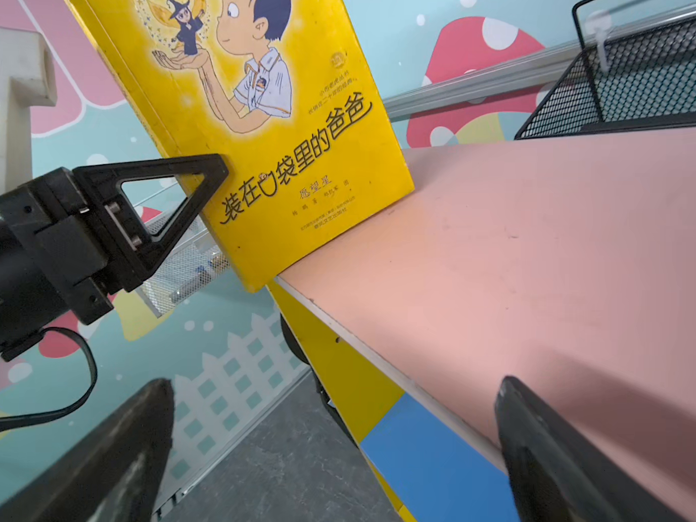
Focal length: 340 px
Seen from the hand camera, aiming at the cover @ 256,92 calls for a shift up.
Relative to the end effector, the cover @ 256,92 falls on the left.
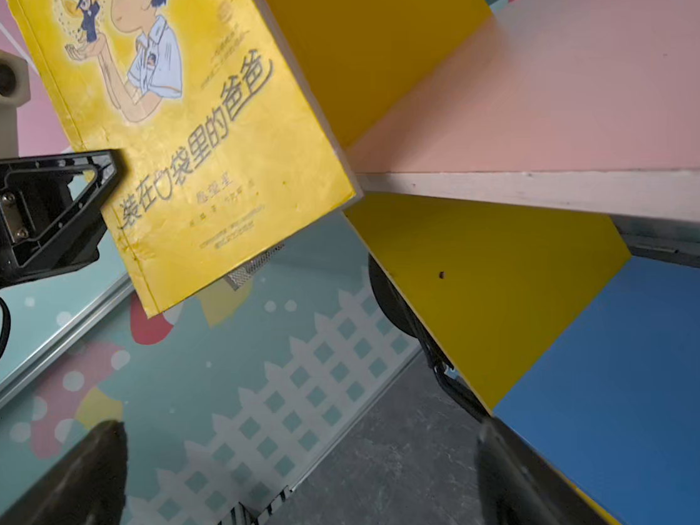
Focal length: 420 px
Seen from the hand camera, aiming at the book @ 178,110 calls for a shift up.
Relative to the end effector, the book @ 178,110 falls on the left.
